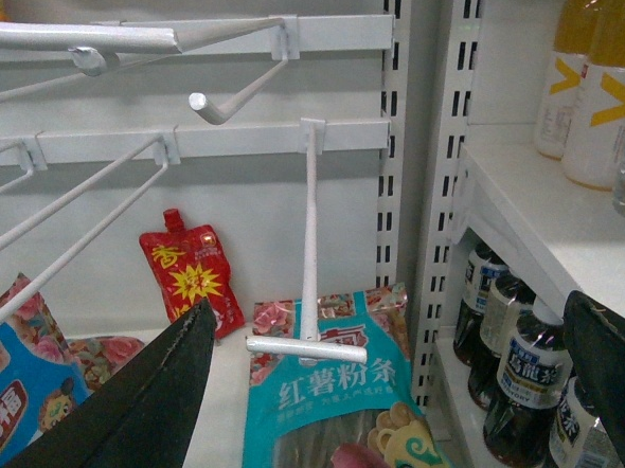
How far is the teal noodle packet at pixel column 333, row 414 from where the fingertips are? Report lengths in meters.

The distance from the fingertips to the teal noodle packet at pixel column 333, row 414 is 0.342 metres.

